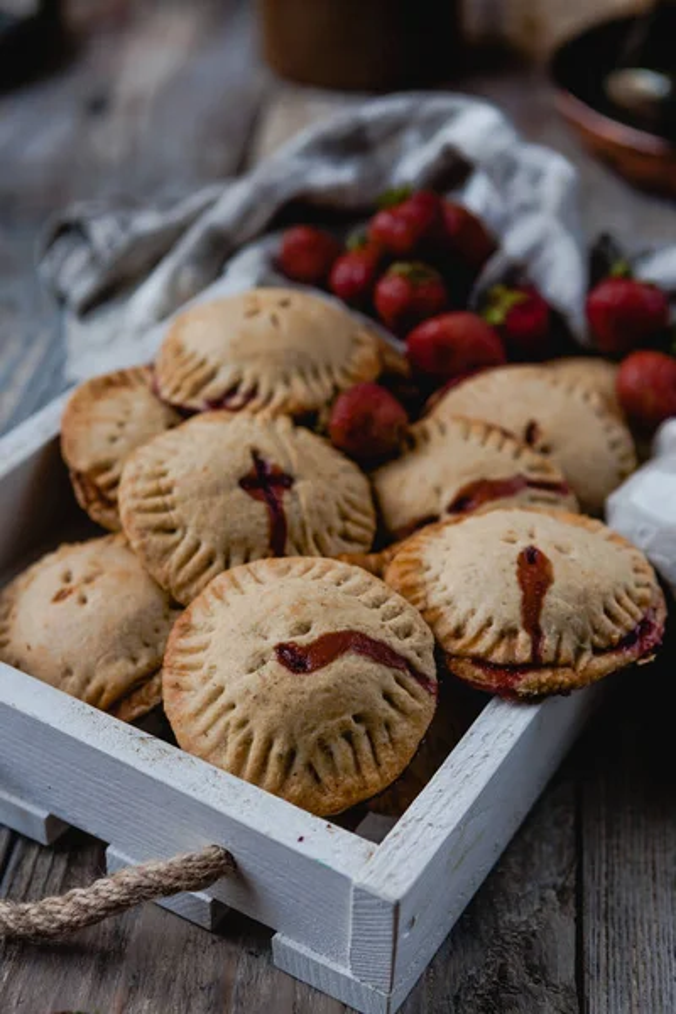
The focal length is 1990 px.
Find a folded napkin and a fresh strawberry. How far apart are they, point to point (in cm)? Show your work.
Folded napkin: pixel (325, 179), depth: about 79.0 cm
Fresh strawberry: pixel (453, 347), depth: about 68.8 cm
Gap across the image: about 8.7 cm
Depth gap = 79.0 - 68.8 = 10.2 cm
Straight-line distance = sqrt(gap across the image^2 + depth gap^2) = sqrt(8.7^2 + 10.2^2) = 13.4 cm
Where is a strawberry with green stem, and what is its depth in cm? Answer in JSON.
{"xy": [521, 321], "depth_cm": 71.8}
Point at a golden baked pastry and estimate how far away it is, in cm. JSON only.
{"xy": [531, 599], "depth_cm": 57.1}
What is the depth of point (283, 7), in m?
1.001
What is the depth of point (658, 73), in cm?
95.1
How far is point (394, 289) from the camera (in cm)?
70.3
